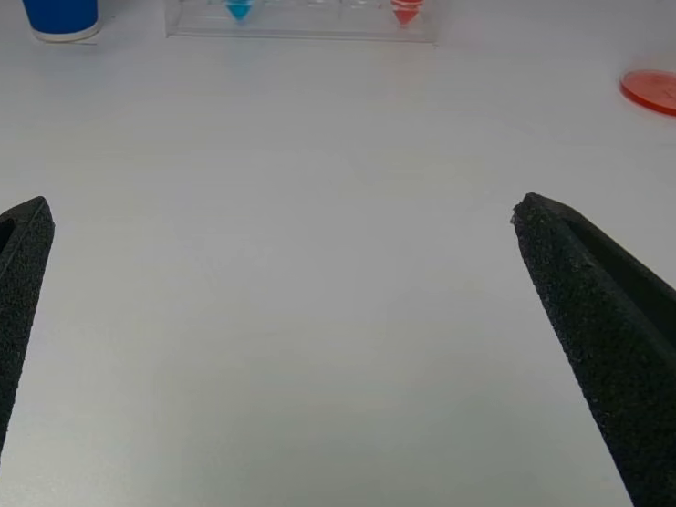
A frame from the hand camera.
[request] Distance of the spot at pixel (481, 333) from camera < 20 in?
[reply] Yes
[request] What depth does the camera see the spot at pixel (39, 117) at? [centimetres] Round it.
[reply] 38 cm
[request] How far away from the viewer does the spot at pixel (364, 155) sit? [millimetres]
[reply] 388 mm
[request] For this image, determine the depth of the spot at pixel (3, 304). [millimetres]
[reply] 87 mm
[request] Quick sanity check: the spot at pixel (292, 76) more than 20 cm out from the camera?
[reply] Yes
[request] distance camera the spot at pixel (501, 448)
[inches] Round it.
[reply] 10 in
